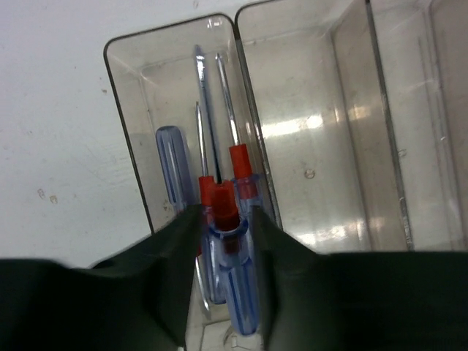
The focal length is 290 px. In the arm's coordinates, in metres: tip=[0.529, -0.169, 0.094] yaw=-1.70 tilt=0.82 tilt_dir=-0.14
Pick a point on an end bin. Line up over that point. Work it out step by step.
End bin: at (162, 86)
Going straight down, the gripper lands at: (224, 210)
Gap right in the image ≈ -0.044 m
Gap up in the image ≈ 0.078 m
Image right, in the arm's axes = (cos(yaw), sin(yaw)) = (cos(-1.70), sin(-1.70)) = (-0.129, -0.992)
Image up, in the arm's axes = (-sin(yaw), cos(yaw)) = (0.992, -0.129)
Move = gap right × image right + gap up × image up = -0.044 × (-0.129, -0.992) + 0.078 × (0.992, -0.129) = (0.083, 0.034) m
Goal = tip + move = (0.529, -0.169) + (0.083, 0.034) = (0.612, -0.135) m
Distance to move = √(0.083² + 0.034²) = 0.090 m
Lined up to begin with (within 0.02 m)? 0.090 ≥ 0.02, so no
